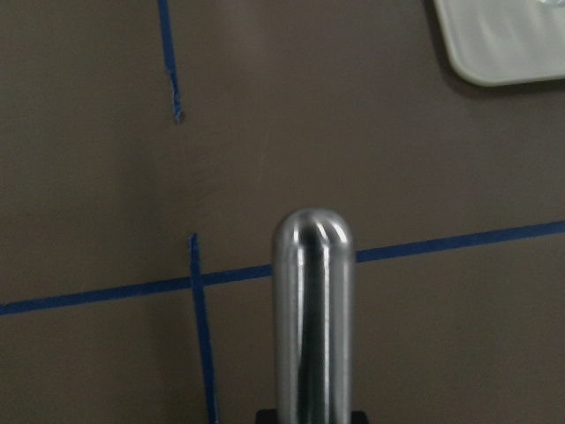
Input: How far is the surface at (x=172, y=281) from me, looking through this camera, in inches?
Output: The surface at (x=172, y=281) sits about 13.6 in away.
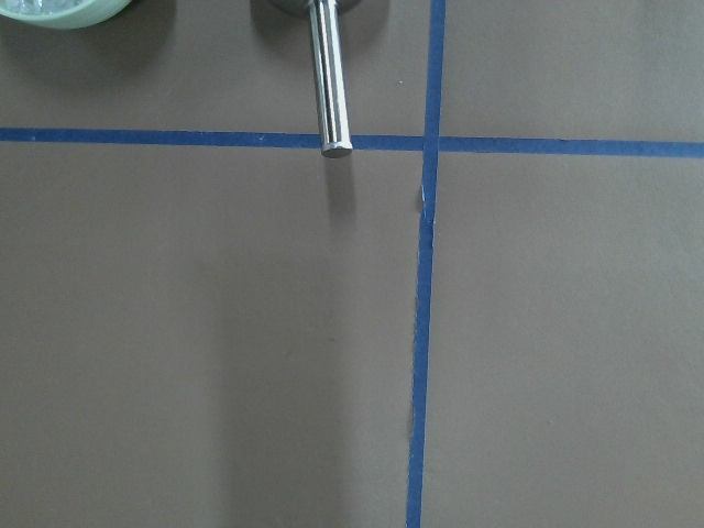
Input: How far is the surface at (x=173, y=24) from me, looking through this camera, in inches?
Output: The surface at (x=173, y=24) sits about 14.2 in away.
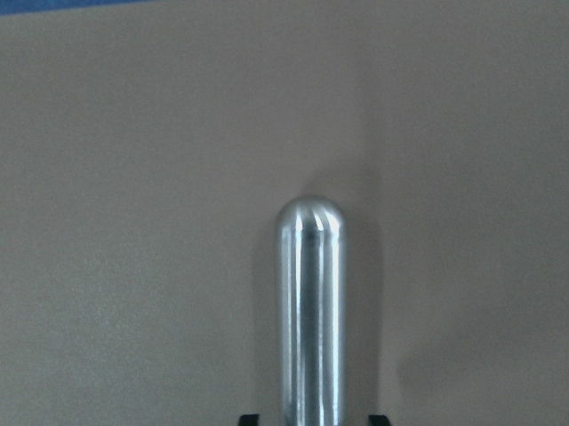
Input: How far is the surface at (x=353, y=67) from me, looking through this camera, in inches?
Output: The surface at (x=353, y=67) sits about 5.3 in away.
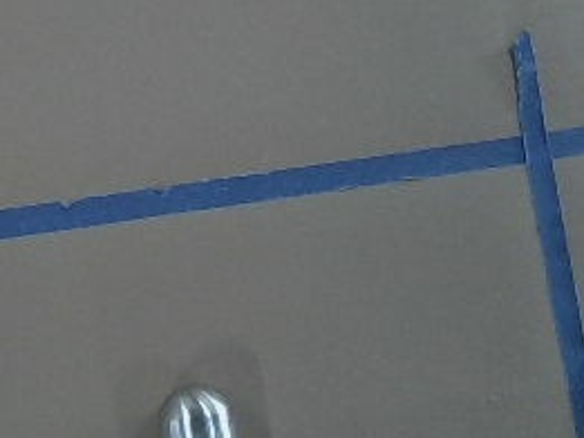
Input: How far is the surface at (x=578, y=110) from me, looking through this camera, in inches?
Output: The surface at (x=578, y=110) sits about 15.2 in away.
